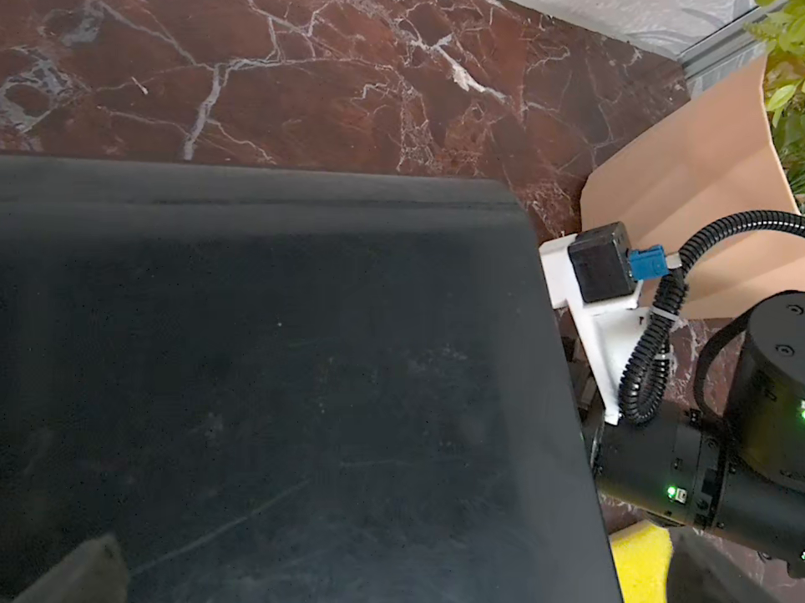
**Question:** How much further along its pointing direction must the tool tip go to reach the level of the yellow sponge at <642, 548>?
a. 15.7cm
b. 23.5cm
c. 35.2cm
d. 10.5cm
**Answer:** b

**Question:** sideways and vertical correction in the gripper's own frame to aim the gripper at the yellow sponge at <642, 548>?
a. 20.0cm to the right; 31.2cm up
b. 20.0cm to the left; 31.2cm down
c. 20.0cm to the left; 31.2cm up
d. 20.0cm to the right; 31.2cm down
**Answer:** d

